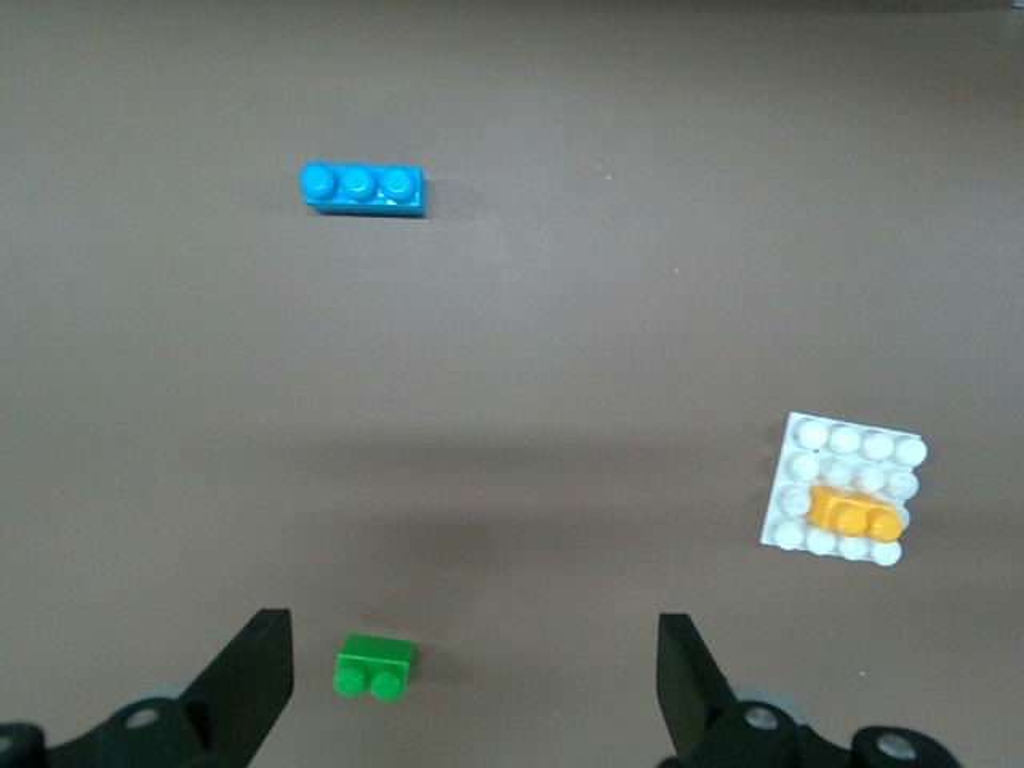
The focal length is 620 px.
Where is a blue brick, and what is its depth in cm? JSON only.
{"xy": [365, 188], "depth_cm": 49.1}
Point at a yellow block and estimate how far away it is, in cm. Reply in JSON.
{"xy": [853, 516], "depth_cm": 53.5}
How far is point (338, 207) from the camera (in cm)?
51.4
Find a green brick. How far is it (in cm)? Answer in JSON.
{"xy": [375, 664], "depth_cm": 54.4}
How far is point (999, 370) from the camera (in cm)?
57.9
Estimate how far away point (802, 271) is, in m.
0.56
